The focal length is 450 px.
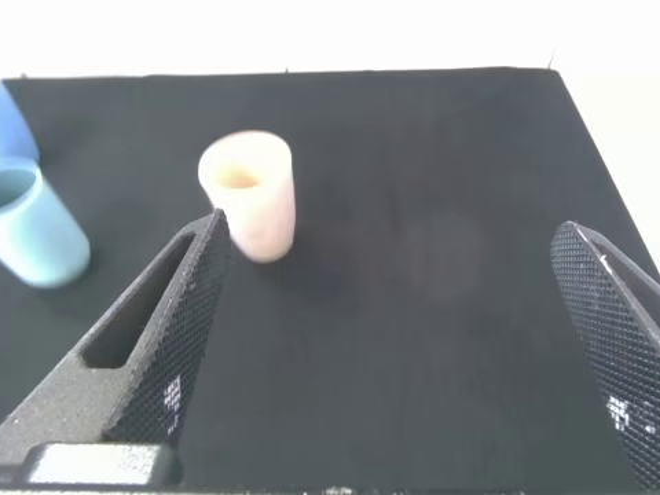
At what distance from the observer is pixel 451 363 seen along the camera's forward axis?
0.358 metres

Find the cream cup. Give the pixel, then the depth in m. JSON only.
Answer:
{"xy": [250, 193], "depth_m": 0.370}

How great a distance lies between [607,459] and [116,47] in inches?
30.99

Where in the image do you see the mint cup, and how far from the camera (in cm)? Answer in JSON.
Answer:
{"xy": [17, 219], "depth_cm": 38.4}

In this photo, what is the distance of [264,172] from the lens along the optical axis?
16.62 inches

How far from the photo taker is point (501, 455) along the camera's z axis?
30.8 cm

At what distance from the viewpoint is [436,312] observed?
0.390 meters

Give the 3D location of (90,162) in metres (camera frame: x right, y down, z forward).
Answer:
(-0.298, -0.105, 0.575)

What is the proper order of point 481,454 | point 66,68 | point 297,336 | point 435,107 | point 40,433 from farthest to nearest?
point 66,68 → point 435,107 → point 297,336 → point 481,454 → point 40,433

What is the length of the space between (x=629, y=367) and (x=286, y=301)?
1.110 ft

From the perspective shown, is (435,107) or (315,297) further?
(435,107)

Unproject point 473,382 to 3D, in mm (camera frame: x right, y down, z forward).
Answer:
(114, 107, 346)

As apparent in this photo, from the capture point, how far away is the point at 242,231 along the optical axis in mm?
407

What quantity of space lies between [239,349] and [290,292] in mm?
70

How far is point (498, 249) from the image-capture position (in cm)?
43.0

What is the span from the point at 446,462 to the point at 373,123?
0.423 metres

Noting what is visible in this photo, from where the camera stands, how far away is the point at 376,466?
1.024 ft

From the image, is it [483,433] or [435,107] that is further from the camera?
[435,107]

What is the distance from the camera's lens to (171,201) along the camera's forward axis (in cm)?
51.8
